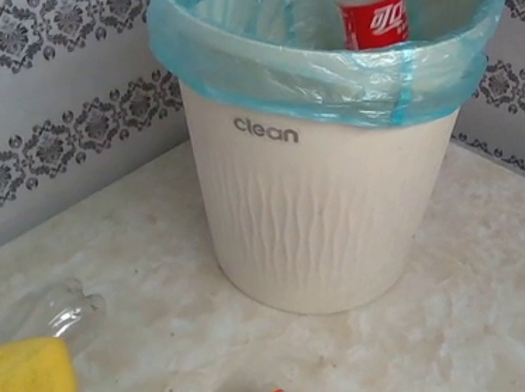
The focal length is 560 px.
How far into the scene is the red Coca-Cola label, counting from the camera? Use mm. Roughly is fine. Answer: 448 mm.
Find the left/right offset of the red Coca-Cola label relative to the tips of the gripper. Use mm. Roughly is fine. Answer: 20 mm right.
